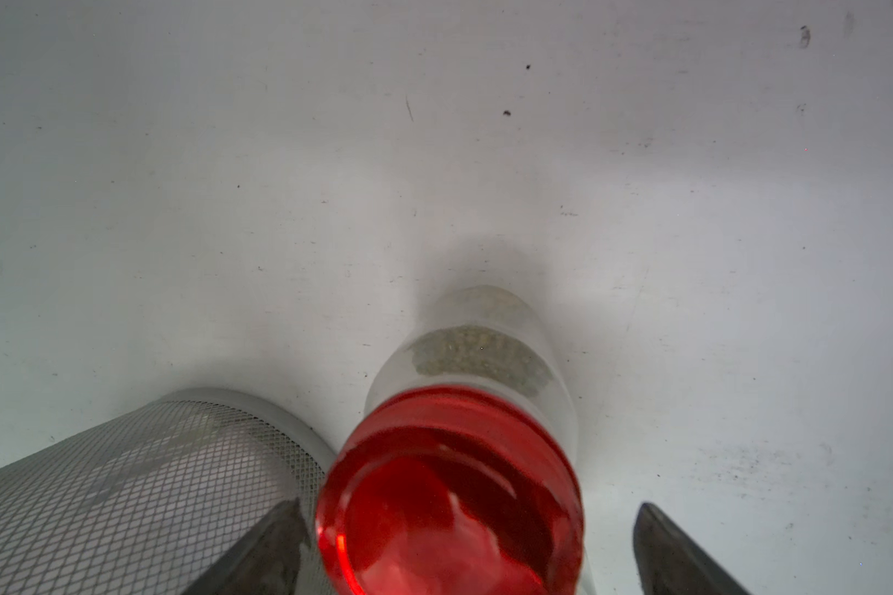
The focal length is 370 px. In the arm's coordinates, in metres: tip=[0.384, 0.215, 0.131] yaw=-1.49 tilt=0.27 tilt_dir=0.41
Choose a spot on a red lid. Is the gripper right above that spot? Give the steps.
Red lid: pixel (451, 516)
Going straight down, the gripper lands at: (466, 524)
Offset right in the picture ≈ -0.002 m
Offset up in the picture ≈ 0.014 m
Picture right, in the arm's axes = (cos(yaw), sin(yaw)) = (cos(-1.49), sin(-1.49)) = (0.081, -0.997)
Picture up, in the arm's axes = (-sin(yaw), cos(yaw)) = (0.997, 0.081)
Move = offset right · picture right + offset up · picture up = -0.002 · (0.081, -0.997) + 0.014 · (0.997, 0.081) = (0.014, 0.003) m
Target = tip + move = (0.384, 0.215) + (0.014, 0.003) = (0.398, 0.218) m
Distance to move = √(0.014² + 0.003²) = 0.014 m
Lined up (within 0.02 m)? 0.014 < 0.02, so yes
